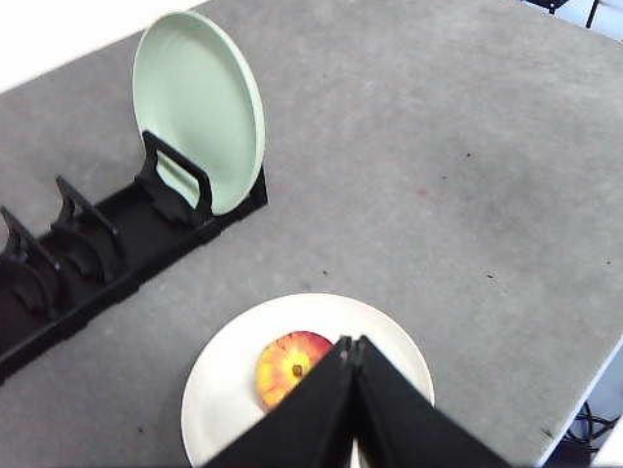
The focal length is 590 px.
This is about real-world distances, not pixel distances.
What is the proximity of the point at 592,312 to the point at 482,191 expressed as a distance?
0.18 m

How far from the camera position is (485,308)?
552 millimetres

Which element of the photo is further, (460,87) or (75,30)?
(75,30)

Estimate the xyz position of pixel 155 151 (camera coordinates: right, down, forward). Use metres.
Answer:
(-0.166, -0.088, 0.644)

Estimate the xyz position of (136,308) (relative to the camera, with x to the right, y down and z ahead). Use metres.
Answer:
(-0.166, 0.071, 0.574)

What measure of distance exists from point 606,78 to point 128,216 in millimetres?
652

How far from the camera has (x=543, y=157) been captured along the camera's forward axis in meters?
0.69

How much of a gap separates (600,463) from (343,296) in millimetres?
260

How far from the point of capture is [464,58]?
32.91 inches

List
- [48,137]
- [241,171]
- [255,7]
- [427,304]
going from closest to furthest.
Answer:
1. [427,304]
2. [241,171]
3. [48,137]
4. [255,7]

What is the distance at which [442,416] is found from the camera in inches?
3.63

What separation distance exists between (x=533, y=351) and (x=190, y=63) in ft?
1.43

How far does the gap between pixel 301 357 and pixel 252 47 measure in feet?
1.76

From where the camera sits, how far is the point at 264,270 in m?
0.60

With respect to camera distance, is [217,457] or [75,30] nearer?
[217,457]

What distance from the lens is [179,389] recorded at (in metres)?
0.52

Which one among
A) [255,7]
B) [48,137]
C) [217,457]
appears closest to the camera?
[217,457]

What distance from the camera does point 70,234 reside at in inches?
23.79

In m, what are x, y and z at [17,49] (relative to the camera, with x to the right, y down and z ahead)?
(-0.385, -0.242, 0.806)

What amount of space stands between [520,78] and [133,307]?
58.5cm

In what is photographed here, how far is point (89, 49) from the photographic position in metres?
0.88

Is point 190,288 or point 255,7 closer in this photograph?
point 190,288

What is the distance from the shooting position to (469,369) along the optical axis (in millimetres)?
511
